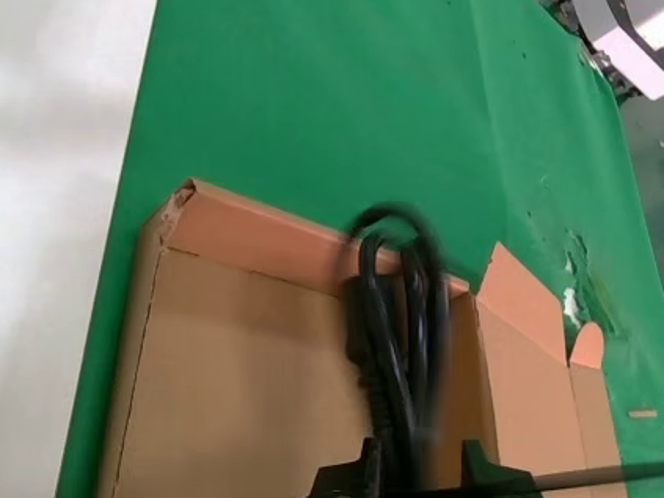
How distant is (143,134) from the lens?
1.013 feet

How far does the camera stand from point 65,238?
263 mm

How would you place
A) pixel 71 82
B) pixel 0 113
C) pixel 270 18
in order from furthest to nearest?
1. pixel 270 18
2. pixel 71 82
3. pixel 0 113

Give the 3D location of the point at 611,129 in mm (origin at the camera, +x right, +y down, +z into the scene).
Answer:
(346, -148, 727)

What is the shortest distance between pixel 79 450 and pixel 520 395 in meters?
0.24

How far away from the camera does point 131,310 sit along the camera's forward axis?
259 millimetres

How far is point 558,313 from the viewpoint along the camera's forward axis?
459mm

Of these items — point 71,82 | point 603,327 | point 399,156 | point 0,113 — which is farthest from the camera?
point 603,327

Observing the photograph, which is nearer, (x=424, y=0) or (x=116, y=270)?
(x=116, y=270)

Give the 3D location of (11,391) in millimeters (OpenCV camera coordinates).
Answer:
(-113, 51, 231)

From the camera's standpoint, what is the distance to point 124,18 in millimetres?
326

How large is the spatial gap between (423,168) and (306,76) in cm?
11.1

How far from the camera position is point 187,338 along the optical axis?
28.5 centimetres

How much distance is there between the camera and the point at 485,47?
0.59 meters

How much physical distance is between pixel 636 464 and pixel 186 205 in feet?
1.40

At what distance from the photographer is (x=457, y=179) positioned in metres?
0.48

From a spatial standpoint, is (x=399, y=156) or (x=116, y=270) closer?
(x=116, y=270)

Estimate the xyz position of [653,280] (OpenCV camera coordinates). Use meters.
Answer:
(0.347, 0.034, 0.633)

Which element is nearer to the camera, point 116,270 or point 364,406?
point 116,270

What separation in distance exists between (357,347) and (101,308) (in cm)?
14.0

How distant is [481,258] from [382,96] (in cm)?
14.2

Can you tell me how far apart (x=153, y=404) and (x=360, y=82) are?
27.4cm

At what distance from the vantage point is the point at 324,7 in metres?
0.45
